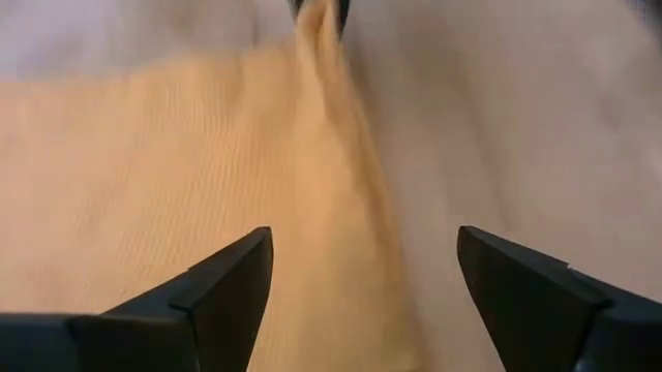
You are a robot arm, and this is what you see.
> How far must the end effector travel sideways and vertically to aim directly at the cloth near (167, 156)? (in cm)
10.8 centimetres to the left; 0.7 centimetres up
